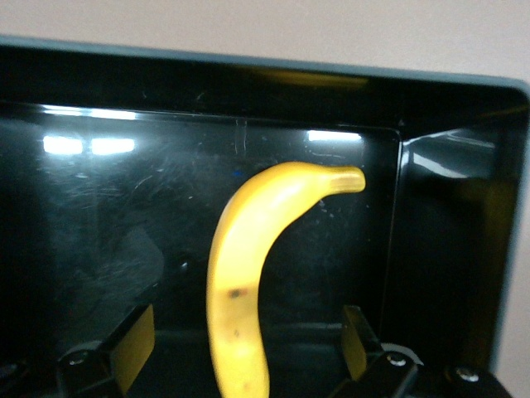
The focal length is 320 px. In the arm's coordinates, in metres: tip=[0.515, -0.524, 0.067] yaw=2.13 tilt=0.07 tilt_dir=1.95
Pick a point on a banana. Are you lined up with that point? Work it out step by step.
Banana: at (240, 274)
Spot straight below the gripper: (247, 300)
Error right in the picture ≈ -0.003 m
Error up in the picture ≈ 0.016 m
Picture right, in the arm's axes = (cos(yaw), sin(yaw)) = (cos(2.13), sin(2.13)) = (-0.531, 0.848)
Picture up, in the arm's axes = (-sin(yaw), cos(yaw)) = (-0.848, -0.531)
Move = error right × picture right + error up × picture up = -0.003 × (-0.531, 0.848) + 0.016 × (-0.848, -0.531) = (-0.012, -0.011) m
New position = tip + move = (0.515, -0.524) + (-0.012, -0.011) = (0.503, -0.535) m
Length of the move = √((-0.012)² + (-0.011)²) = 0.016 m
Lined up (within 0.02 m)? 0.016 < 0.02, so yes
